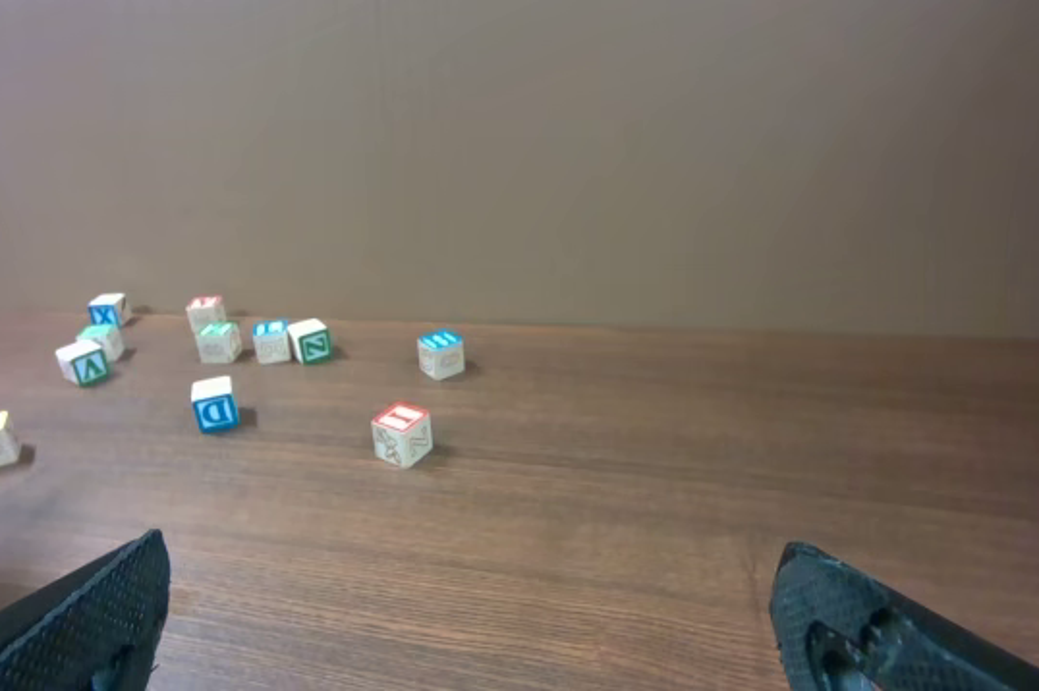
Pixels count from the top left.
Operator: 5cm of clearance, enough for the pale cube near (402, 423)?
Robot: Yep.
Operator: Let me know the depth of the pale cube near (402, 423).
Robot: 0.419m.
